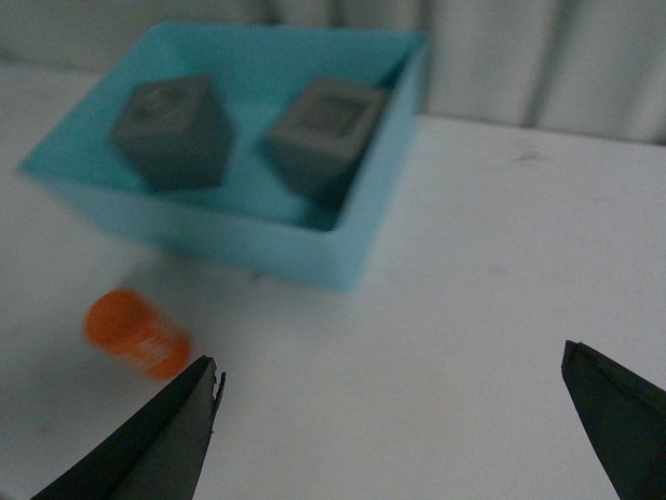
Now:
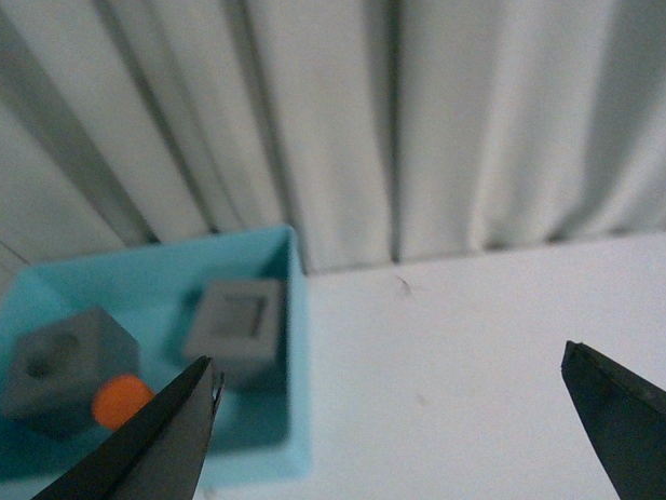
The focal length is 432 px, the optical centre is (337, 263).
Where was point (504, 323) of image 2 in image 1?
[636, 226]
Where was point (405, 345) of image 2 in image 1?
[502, 212]
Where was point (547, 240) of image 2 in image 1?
out of view
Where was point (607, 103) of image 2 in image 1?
out of view
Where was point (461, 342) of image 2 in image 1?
[570, 230]
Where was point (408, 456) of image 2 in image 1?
[458, 316]
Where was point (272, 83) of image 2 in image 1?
out of view
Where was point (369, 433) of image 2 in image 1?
[426, 281]
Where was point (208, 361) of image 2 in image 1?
on the gripper
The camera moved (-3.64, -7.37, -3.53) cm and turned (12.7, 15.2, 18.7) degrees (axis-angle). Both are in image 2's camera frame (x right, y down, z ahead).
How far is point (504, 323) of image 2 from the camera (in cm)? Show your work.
Match in image 1: (636, 226)
Lens distortion: small
Without the rotation = (636, 226) rotated by (-12.7, -15.2, -18.7) degrees = (480, 255)
Shift in y = 255 - 323 = -68 px
Pixels from centre = 255 - 263 = -8 px
Depth = (focal length * move down - pixels from centre * move ahead) / shift = (432 * (-7.37) - (-8) * (-3.53)) / (-68) = (-3183.84 - 28.24) / (-68) = -3212.08 / (-68) = 47.2 cm
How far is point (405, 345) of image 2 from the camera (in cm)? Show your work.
Match in image 1: (502, 212)
Lens distortion: small
Without the rotation = (502, 212) rotated by (-12.7, -15.2, -18.7) degrees = (373, 278)
Shift in y = 278 - 345 = -67 px
Pixels from centre = 278 - 263 = 15 px
Depth = (focal length * move down - pixels from centre * move ahead) / shift = (432 * (-7.37) - 15 * (-3.53)) / (-67) = (-3183.84 - (-52.95)) / (-67) = -3130.89 / (-67) = 46.7 cm
